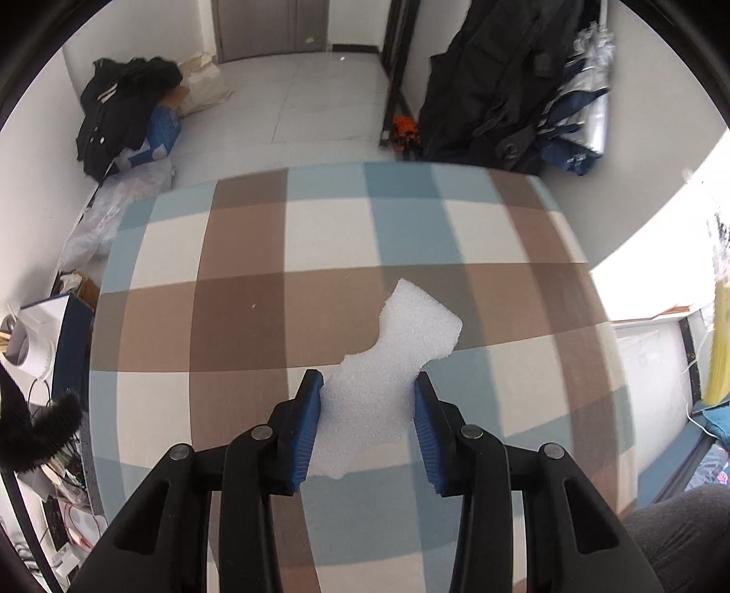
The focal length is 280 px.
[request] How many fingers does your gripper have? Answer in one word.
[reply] Two
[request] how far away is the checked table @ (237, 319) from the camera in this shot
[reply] 16.3cm.
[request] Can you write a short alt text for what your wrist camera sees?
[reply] A robot gripper holds an irregular piece of white foam above a checked tablecloth in a cluttered room.
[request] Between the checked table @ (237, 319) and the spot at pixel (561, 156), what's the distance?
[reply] 37.9cm.
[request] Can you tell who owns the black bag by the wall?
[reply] No, I can't tell who owns it from the photo.
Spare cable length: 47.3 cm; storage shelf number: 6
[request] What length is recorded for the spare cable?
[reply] The spare cable is recorded as 47.3 cm long.
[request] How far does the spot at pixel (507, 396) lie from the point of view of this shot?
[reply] 16.3cm.
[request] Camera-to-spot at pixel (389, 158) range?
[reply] 86.9cm.
